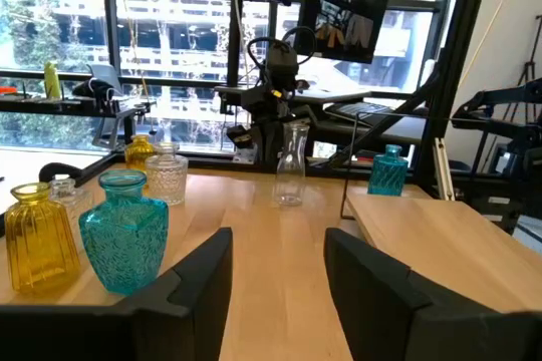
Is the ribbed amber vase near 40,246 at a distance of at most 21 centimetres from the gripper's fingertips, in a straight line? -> no
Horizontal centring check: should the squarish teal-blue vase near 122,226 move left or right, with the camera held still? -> right
